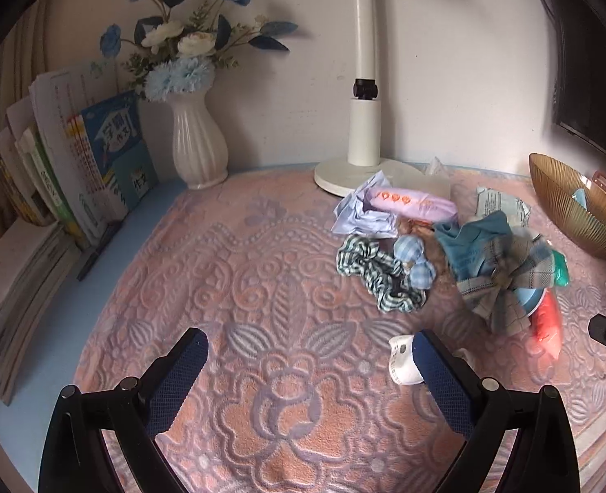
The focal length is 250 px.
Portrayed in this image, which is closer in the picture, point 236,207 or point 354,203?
point 354,203

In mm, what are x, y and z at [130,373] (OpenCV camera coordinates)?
(-132, 94, 139)

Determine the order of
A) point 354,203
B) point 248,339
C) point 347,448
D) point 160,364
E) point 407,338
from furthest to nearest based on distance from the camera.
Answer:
1. point 354,203
2. point 248,339
3. point 407,338
4. point 347,448
5. point 160,364

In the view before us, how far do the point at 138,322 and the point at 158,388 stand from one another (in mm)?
149

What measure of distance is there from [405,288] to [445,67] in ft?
1.292

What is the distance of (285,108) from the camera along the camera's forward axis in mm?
371

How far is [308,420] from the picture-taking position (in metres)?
0.121

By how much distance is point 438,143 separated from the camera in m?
0.389

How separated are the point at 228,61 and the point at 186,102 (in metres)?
0.085

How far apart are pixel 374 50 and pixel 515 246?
0.305m

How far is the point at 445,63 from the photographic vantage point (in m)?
0.289

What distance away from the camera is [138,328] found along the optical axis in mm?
171

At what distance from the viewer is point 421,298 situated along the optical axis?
0.176 meters

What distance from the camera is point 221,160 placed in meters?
0.375

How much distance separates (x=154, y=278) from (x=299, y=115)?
0.329 m

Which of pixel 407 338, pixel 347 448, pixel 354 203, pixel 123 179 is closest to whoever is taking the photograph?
pixel 347 448

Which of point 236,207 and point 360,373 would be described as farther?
point 236,207

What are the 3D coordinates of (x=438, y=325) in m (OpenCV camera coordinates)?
(0.101, 0.058, 0.162)

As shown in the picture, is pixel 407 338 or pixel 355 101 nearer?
pixel 407 338

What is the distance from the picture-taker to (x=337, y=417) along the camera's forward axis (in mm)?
121

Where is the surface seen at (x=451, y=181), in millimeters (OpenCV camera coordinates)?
(229, -104, 331)

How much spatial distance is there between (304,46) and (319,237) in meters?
0.309

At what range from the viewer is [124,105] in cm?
30.8
